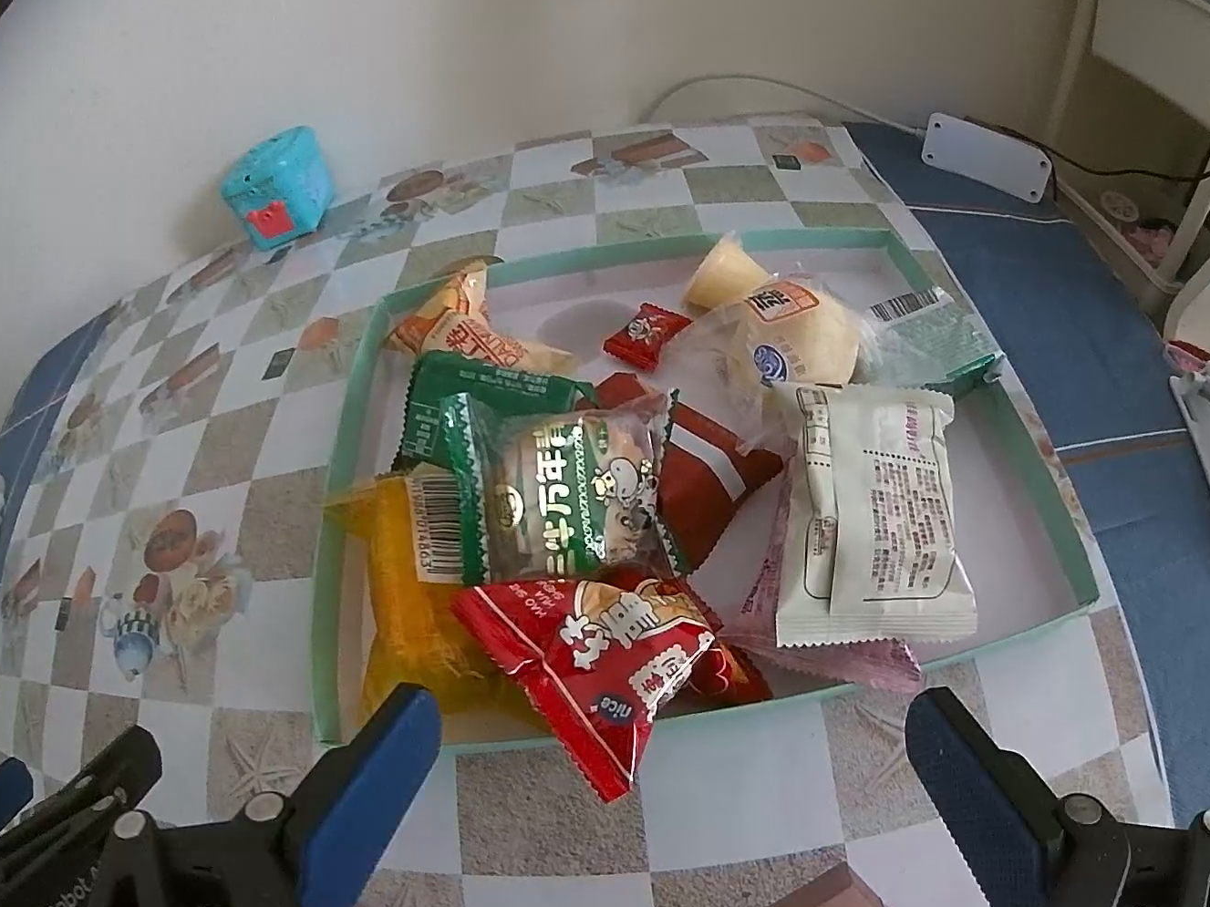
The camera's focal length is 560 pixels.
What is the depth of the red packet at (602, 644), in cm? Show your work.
True size ~ 4.8 cm
Endpoints: (530, 702), (664, 595)
Size in pixels = sqrt((664 - 530)**2 + (702 - 595)**2) = 171 px
Distance from the camera = focal length * true size / size in pixels = 560 * 4.8 / 171 = 15.7 cm
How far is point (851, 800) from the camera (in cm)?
17.1
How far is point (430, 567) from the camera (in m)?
0.167
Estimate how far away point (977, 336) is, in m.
0.210
